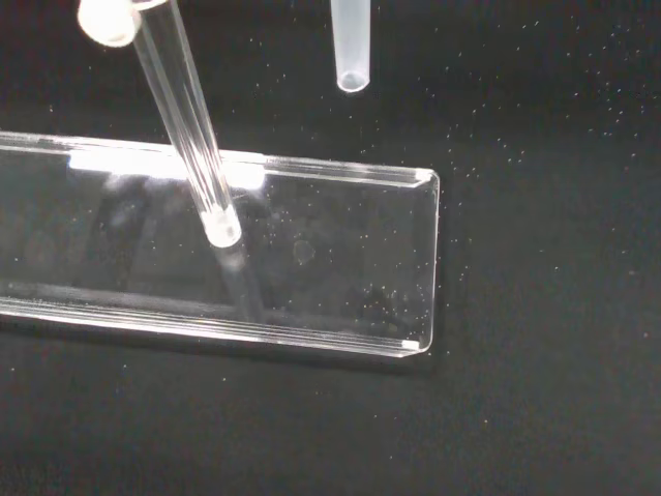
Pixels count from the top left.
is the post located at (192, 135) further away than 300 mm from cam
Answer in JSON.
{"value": false}
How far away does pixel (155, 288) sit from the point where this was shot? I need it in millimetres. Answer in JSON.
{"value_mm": 289}
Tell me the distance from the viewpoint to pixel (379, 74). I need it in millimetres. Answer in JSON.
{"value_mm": 357}
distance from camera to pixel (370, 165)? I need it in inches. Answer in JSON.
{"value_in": 12.7}
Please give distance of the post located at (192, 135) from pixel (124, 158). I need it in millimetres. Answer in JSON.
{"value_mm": 119}
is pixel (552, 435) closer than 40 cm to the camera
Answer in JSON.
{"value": true}
